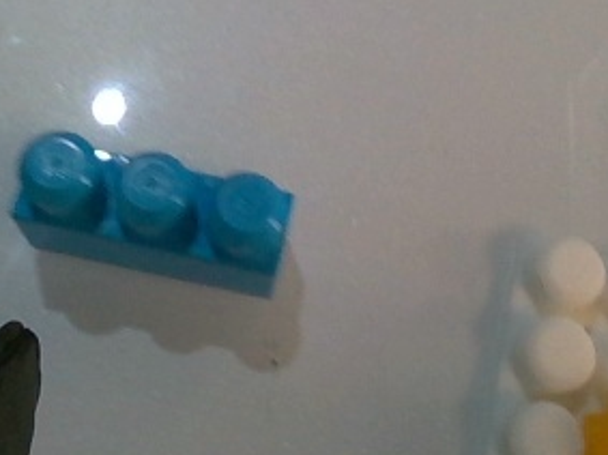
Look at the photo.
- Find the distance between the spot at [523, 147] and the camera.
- 36.1 cm
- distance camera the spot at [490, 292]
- 33.7 cm
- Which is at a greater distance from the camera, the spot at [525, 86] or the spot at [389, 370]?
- the spot at [525, 86]
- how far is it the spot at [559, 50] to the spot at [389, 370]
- 16.7 cm
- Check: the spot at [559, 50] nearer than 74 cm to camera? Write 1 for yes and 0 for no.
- 1
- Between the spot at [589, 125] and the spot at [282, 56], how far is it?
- 13.6 cm
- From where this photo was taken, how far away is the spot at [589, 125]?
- 36.8 cm
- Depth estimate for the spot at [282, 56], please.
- 36.6 cm
